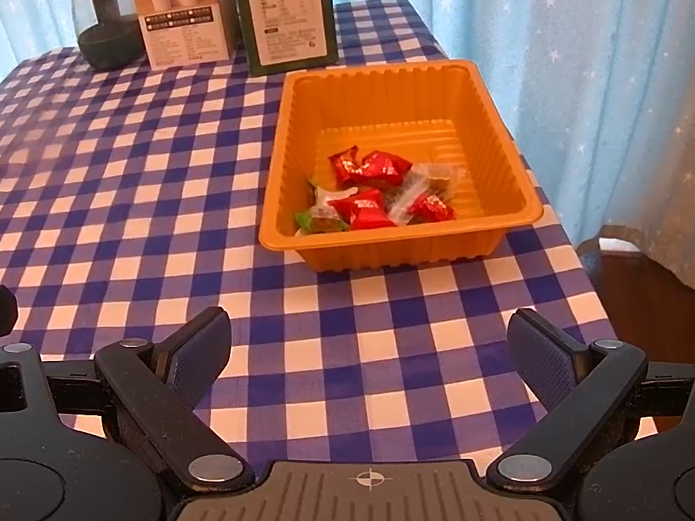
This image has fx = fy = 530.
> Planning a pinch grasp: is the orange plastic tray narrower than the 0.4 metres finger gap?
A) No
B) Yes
B)
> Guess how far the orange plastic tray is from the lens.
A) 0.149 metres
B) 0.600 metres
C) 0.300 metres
B)
